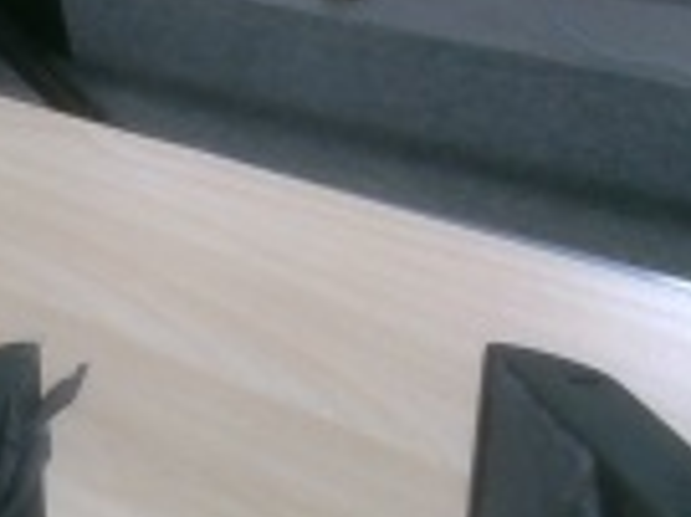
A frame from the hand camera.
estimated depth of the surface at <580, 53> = 5.5ft
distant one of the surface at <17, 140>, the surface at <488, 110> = the surface at <488, 110>
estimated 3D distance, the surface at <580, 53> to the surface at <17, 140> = 4.0ft
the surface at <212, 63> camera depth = 5.7ft
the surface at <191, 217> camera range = 1.7ft
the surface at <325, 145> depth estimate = 5.2ft
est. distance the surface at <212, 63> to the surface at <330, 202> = 4.2ft
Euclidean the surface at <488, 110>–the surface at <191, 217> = 3.7ft
